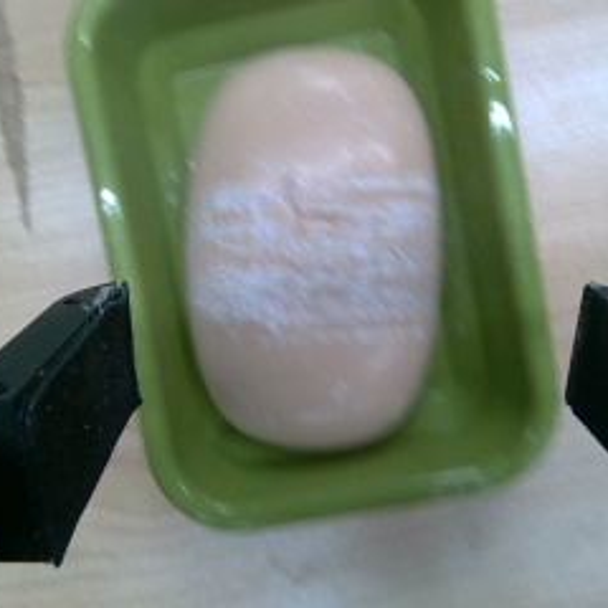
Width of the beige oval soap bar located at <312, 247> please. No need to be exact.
About 6 centimeters.
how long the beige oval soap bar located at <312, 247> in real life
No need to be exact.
Somewhere around 9 centimeters.
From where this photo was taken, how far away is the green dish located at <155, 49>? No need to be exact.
About 14 centimeters from the camera.
